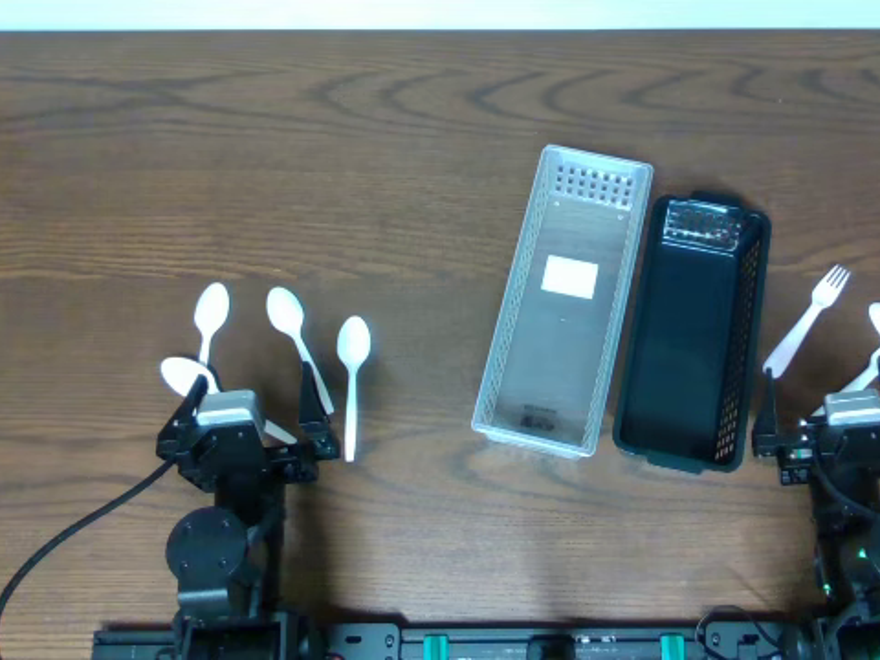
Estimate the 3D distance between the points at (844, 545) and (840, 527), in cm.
3.3
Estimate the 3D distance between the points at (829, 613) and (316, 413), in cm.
46.4
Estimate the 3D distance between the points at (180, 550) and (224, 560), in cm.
3.3
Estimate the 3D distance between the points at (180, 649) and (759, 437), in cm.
49.3
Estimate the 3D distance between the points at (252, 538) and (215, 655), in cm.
9.8
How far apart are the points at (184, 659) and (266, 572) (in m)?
0.08
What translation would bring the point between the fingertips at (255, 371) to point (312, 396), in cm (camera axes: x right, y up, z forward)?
6.0, -2.0, -3.7
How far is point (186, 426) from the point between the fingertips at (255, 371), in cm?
8.0
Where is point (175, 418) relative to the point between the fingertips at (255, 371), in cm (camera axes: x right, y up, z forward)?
-5.4, -3.8, -4.9
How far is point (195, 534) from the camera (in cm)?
59.2
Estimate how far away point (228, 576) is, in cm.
58.0
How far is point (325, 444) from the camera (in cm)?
71.9
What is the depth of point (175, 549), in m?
0.59
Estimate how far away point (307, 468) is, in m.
0.71
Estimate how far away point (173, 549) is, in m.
0.59
